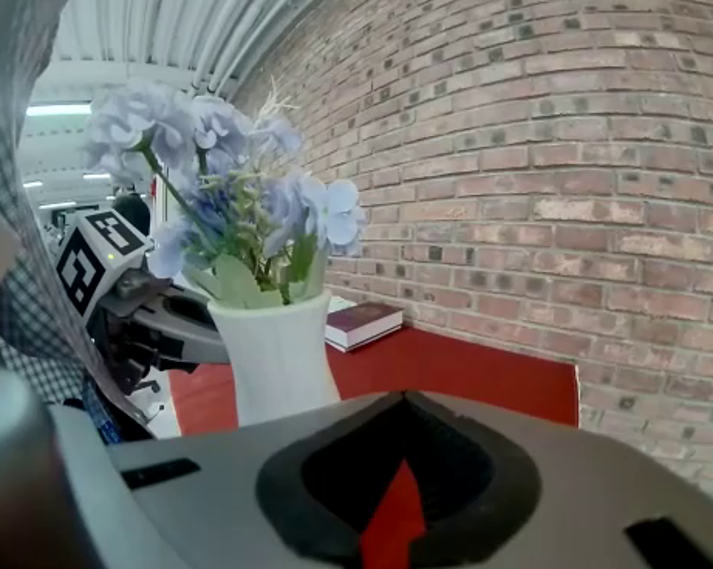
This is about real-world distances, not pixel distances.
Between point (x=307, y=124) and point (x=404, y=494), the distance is 127 cm.
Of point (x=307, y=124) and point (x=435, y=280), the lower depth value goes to point (x=435, y=280).
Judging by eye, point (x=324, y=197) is 12 cm from the camera.
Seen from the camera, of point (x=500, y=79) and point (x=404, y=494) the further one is point (x=500, y=79).
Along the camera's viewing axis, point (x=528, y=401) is 31 cm out.
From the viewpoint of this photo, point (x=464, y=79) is 44 cm away.
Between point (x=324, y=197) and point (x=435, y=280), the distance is 54 cm.
